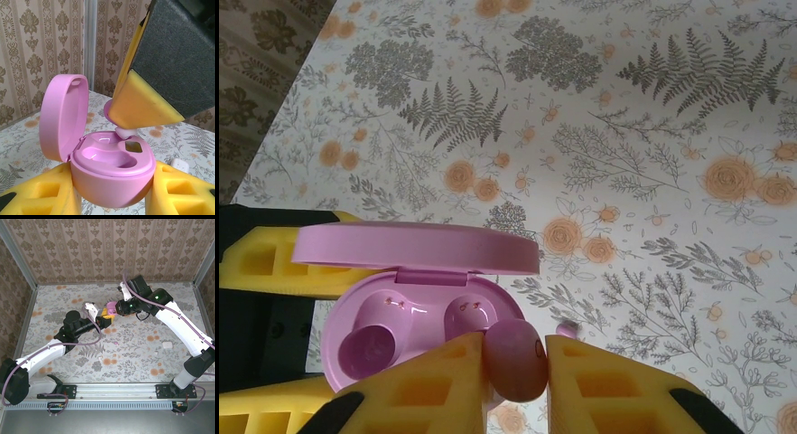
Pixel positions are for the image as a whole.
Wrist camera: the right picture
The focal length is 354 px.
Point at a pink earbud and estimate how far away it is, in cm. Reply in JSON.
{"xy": [515, 357], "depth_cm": 8.0}
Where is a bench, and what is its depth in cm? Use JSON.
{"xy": [652, 181], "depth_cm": 36.4}
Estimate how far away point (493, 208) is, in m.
0.41
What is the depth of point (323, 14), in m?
0.63
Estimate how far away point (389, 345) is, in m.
0.11
